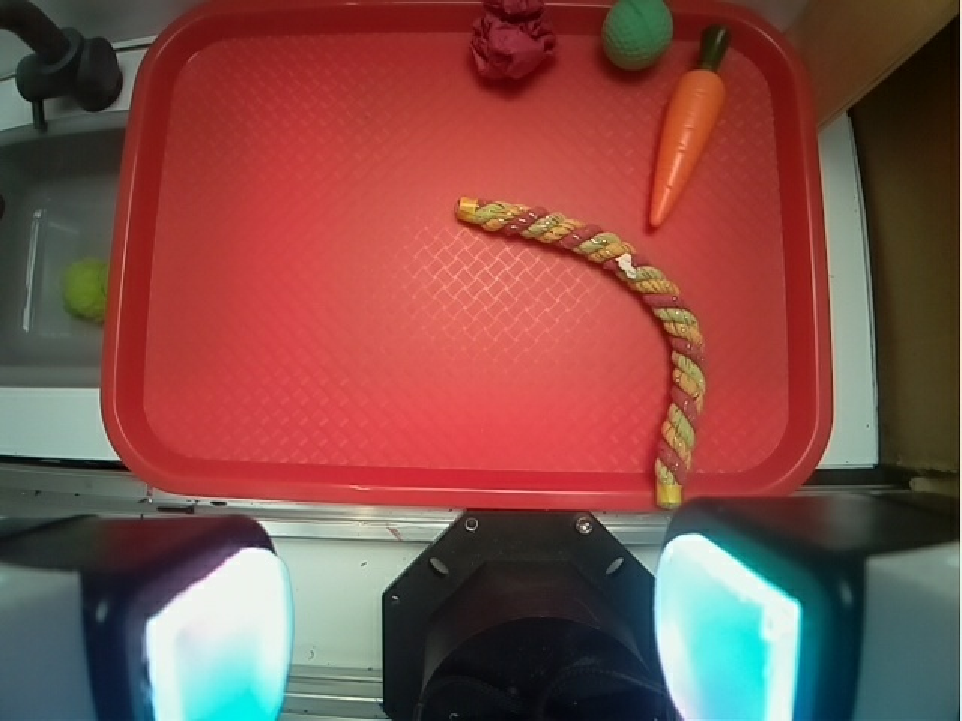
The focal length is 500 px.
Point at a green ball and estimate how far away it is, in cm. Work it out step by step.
Location: (638, 32)
Edge pixels: (602, 35), (672, 35)
Apparent size = 672 - 602 = 70 px
Actual size ≈ 4.0 cm
Distance = focal length × actual size / apparent size = 500 × 4.0 / 70 = 28.6 cm
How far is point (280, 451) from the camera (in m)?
0.284
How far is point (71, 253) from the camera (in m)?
0.303
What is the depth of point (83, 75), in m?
0.280
